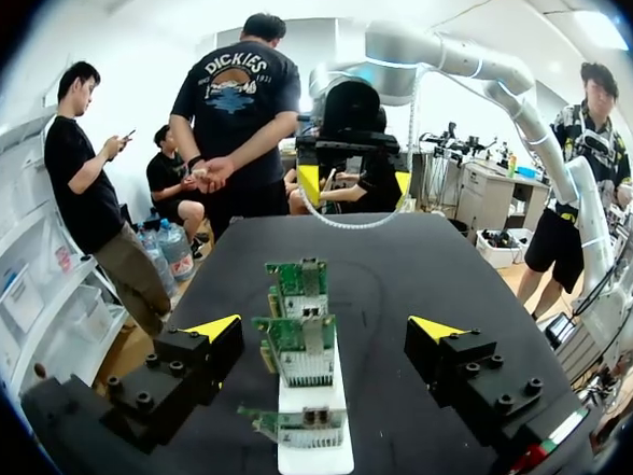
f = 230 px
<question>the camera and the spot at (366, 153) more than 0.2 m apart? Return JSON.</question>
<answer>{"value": true}</answer>
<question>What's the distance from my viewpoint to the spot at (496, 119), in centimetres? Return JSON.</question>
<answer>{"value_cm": 213.5}</answer>
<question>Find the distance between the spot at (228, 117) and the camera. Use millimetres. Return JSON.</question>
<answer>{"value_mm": 664}</answer>
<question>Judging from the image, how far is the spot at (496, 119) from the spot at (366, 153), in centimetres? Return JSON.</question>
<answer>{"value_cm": 350.3}</answer>
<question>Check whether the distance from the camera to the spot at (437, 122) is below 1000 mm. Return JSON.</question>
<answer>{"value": false}</answer>
